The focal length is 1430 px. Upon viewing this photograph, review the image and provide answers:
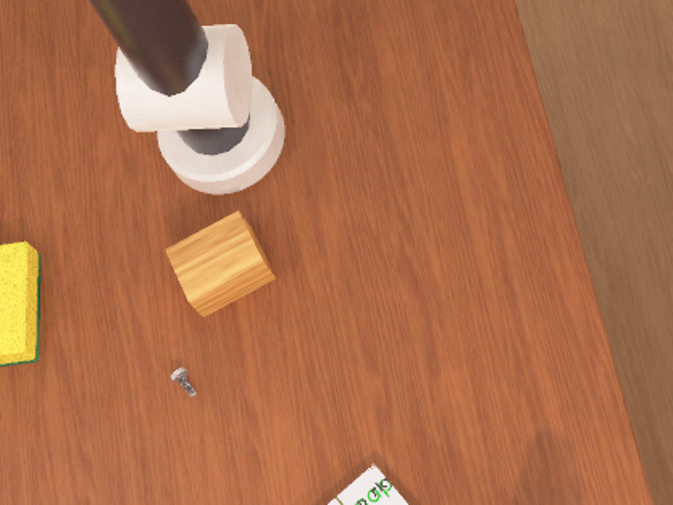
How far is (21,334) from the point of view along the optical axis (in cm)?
117.7

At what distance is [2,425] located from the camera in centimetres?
118.6

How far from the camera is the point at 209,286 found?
1147mm

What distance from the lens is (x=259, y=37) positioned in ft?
4.157

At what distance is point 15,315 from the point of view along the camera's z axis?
1.185m
